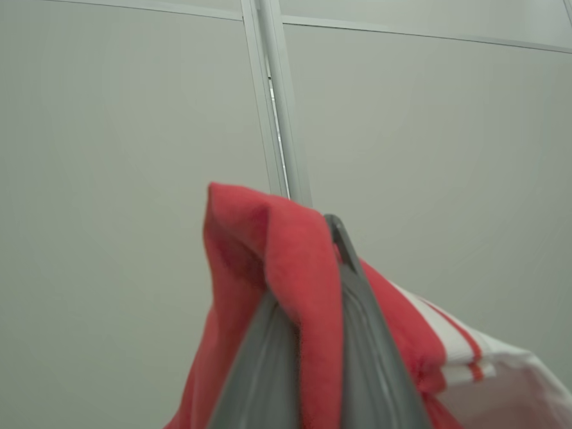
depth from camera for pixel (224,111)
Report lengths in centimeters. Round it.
About 54 centimeters
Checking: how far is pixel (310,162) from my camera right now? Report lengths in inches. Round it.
About 22 inches
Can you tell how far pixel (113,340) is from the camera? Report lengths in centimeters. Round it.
About 44 centimeters
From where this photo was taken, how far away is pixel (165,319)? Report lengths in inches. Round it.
About 18 inches
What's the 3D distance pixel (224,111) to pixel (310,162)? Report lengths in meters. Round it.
About 0.17 meters
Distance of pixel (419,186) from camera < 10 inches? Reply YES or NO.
NO
